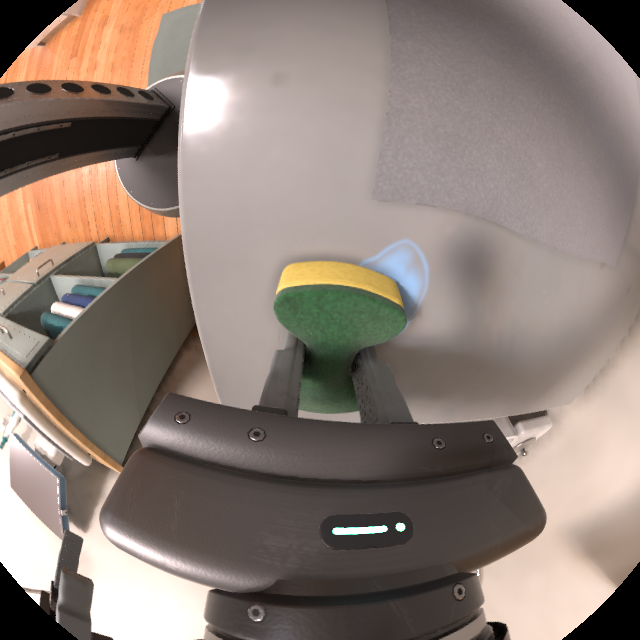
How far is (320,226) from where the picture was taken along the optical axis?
11.6cm

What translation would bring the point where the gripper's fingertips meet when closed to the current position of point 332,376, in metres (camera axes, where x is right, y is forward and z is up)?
(0.002, -0.018, -0.015)

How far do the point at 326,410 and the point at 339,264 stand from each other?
0.098m

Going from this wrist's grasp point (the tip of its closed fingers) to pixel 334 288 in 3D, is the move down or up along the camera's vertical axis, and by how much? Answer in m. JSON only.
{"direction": "up", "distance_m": 0.030}

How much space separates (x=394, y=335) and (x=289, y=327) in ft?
0.168

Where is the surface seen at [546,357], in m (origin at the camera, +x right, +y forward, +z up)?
(0.238, 0.172, -0.039)

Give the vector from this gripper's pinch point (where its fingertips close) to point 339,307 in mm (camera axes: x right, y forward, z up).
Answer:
(3, -47, 22)

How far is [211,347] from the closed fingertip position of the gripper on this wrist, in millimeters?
90

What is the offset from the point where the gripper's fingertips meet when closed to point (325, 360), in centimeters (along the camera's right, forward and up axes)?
(-0.2, -2.6, -0.5)

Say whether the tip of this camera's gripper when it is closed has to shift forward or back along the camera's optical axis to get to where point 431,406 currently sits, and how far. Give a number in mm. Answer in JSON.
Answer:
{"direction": "forward", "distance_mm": 60}

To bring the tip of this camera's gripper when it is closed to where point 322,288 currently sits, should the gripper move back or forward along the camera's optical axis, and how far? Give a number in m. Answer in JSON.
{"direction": "back", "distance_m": 0.049}

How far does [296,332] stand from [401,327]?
0.051 meters

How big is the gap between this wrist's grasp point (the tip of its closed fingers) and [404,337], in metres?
0.053

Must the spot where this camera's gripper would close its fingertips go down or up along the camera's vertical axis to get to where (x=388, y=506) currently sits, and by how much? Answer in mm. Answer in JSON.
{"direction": "down", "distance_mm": 23}

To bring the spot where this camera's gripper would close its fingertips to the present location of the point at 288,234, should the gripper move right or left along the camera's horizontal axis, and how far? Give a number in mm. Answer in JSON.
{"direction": "left", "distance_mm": 22}

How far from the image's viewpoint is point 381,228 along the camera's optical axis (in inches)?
4.52

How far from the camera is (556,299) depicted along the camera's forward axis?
131 mm

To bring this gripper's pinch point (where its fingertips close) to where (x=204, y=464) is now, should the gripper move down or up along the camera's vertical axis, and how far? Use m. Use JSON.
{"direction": "down", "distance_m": 0.016}

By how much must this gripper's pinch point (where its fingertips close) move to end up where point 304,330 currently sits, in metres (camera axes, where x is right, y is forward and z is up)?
(-0.013, -0.036, 0.011)

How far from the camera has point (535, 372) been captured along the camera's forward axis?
0.610 ft
